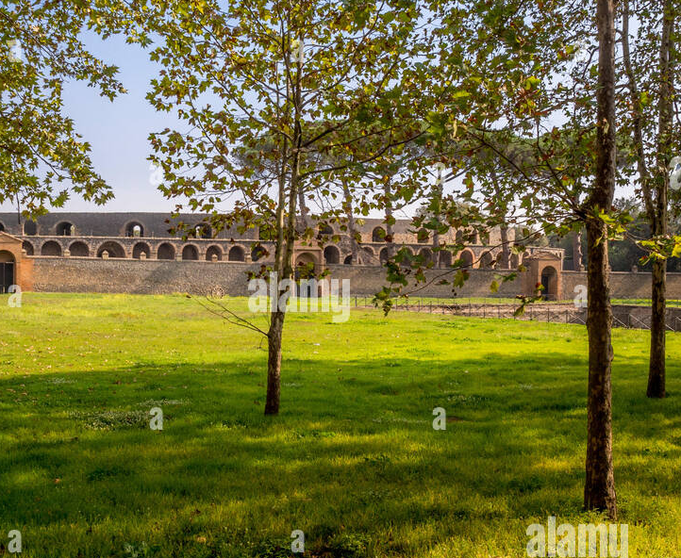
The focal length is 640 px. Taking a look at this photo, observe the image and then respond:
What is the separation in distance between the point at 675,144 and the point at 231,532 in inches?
461

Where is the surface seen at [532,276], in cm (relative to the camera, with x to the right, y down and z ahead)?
(2193, 4, 7582)

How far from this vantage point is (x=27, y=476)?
860 centimetres

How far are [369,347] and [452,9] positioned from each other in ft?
64.5

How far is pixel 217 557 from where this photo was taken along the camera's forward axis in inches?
255

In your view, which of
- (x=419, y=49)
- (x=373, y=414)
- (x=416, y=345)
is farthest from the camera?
(x=416, y=345)

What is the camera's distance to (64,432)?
11143mm

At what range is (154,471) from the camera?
9.00 metres

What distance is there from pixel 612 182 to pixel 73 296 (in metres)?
54.8

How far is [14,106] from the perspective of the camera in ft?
35.3

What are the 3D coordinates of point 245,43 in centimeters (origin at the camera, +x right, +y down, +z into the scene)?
(-176, -422, 1202)

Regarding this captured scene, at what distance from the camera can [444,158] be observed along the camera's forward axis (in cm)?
722

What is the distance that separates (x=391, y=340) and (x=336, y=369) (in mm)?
10141

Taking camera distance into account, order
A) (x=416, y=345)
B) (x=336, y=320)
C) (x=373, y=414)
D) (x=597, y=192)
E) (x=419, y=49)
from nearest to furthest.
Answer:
(x=597, y=192), (x=419, y=49), (x=373, y=414), (x=416, y=345), (x=336, y=320)

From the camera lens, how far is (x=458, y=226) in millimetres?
6670

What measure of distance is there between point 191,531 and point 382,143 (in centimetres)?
637

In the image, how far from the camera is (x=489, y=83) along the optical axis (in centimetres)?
692

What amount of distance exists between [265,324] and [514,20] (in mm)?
31531

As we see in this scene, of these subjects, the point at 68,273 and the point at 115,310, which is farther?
the point at 68,273

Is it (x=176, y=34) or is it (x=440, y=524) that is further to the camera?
(x=176, y=34)

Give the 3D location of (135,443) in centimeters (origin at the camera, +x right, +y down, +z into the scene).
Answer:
(-352, 283, 1052)

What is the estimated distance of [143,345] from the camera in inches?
1028

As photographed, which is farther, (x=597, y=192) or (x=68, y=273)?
(x=68, y=273)
